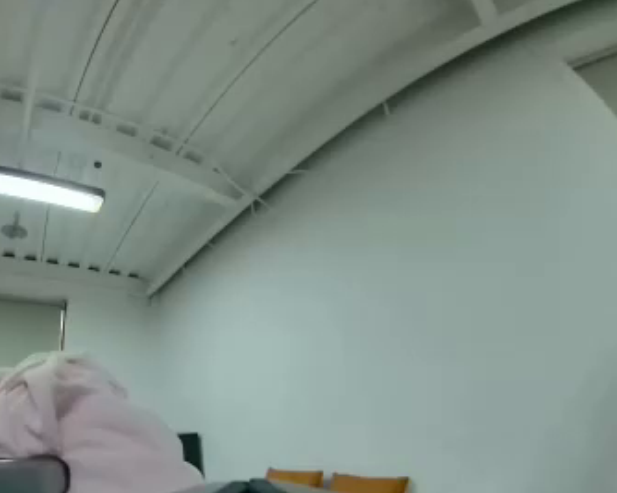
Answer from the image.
Input: Please tell me the depth of the spot at pixel [302, 462] as seen from the camera. [m]
Output: Around 1.24 m
Input: What's the difference between how far the spot at pixel [215, 207] is and how far the spot at pixel [233, 111] is from the camera (m)?
Output: Around 0.58 m
Input: How far is it from the spot at pixel [233, 111] over to the spot at pixel [302, 462] (m)?
Output: Around 2.11 m
